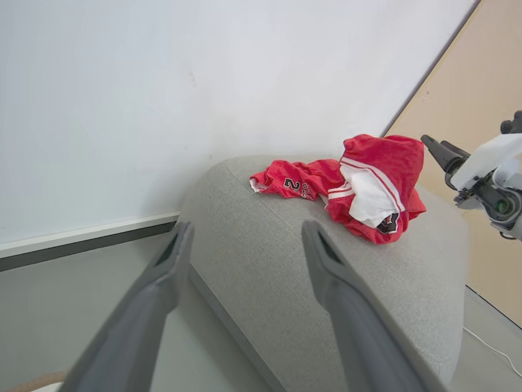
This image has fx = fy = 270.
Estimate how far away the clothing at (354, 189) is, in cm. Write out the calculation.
True span: about 26.6 cm
Edge pixels: (254, 189), (414, 189)
Apparent span = 414 - 254 = 160 px
Depth = focal length * true span / apparent span = 270 * 26.6 / 160 = 44.9 cm
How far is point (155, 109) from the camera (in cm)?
51.4
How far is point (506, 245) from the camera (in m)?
1.232
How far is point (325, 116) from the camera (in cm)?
97.9
